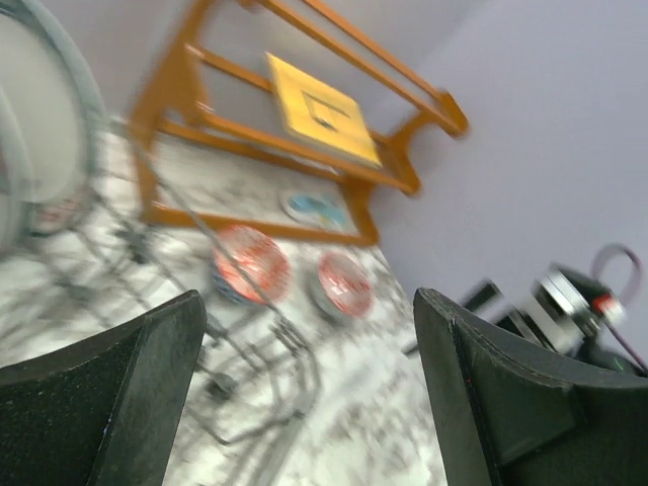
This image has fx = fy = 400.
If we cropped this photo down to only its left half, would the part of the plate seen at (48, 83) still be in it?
yes

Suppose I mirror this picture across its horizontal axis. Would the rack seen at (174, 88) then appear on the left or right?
left

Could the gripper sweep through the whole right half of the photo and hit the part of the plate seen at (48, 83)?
no

